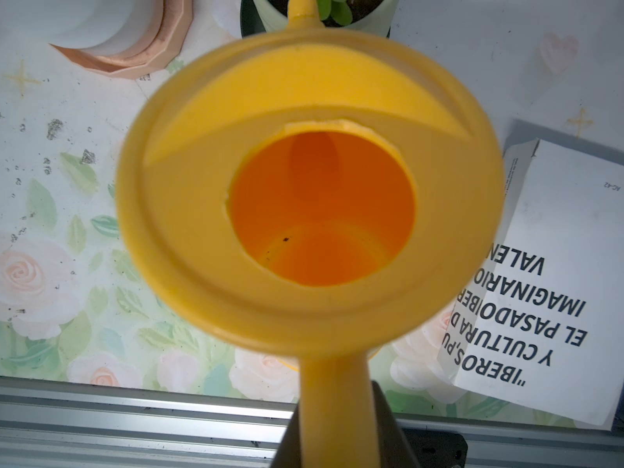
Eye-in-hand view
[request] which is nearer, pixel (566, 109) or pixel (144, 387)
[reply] pixel (566, 109)
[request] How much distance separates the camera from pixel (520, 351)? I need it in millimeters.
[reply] 226
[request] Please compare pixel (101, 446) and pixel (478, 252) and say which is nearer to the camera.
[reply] pixel (478, 252)
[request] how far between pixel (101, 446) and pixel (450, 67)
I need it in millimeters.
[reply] 535
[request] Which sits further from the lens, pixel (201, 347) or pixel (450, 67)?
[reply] pixel (201, 347)
